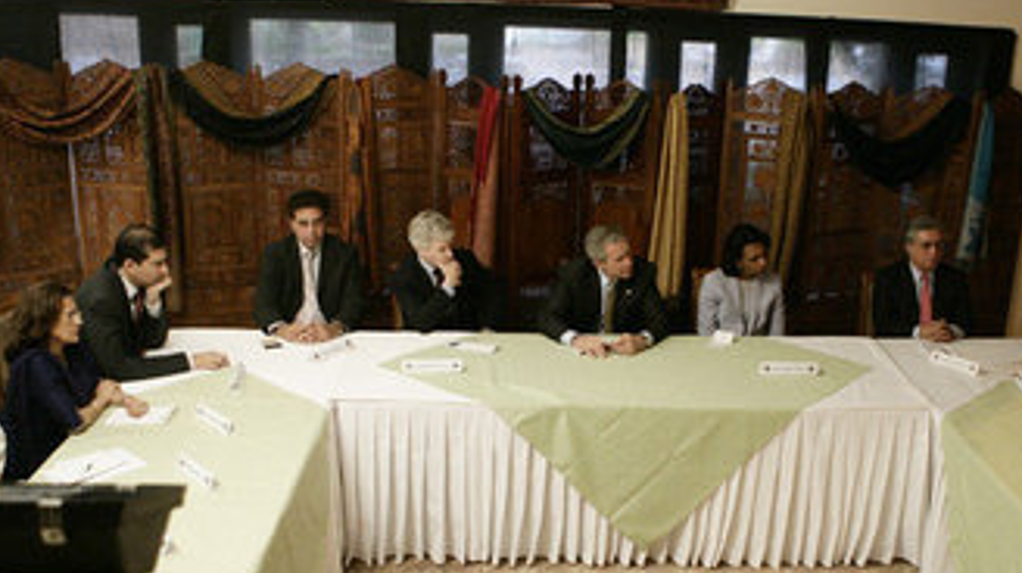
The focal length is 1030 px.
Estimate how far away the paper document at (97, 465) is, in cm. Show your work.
Opposite edges: (37, 479), (139, 458)
Real size ~ 32.0 cm
Size in the image = sqrt((139 - 37)**2 + (479 - 458)**2) = 104 px
Depth = focal length * real size / size in the image = 1030 * 32.0 / 104 = 316.9 cm
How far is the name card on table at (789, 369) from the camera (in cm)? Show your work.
Opposite edges: (758, 367), (821, 369)
Real size ~ 26.5 cm
Size in the image = sqrt((821 - 758)**2 + (369 - 367)**2) = 63 px
Depth = focal length * real size / size in the image = 1030 * 26.5 / 63 = 433.3 cm
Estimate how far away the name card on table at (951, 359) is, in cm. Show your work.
Opposite edges: (928, 350), (980, 375)
Real size ~ 25.1 cm
Size in the image = sqrt((980 - 928)**2 + (375 - 350)**2) = 58 px
Depth = focal length * real size / size in the image = 1030 * 25.1 / 58 = 445.7 cm
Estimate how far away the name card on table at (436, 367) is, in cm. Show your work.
Opposite edges: (400, 366), (464, 365)
Real size ~ 25.7 cm
Size in the image = sqrt((464 - 400)**2 + (366 - 365)**2) = 64 px
Depth = focal length * real size / size in the image = 1030 * 25.7 / 64 = 413.6 cm
